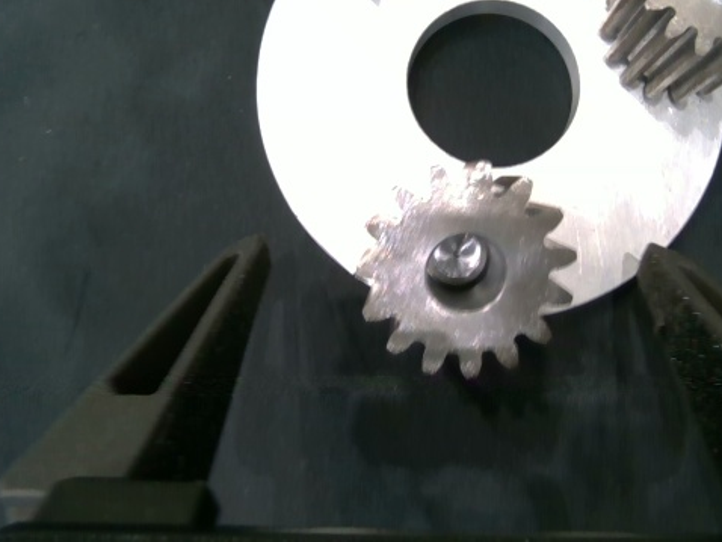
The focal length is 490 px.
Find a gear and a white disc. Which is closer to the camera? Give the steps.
Gear: pixel (468, 307), depth ≈ 10.3 cm
White disc: pixel (623, 172), depth ≈ 13.9 cm
Compare the depths: 10.3 < 13.9
Answer: gear
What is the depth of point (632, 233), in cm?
13.9
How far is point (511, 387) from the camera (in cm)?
14.3
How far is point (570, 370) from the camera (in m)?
0.143
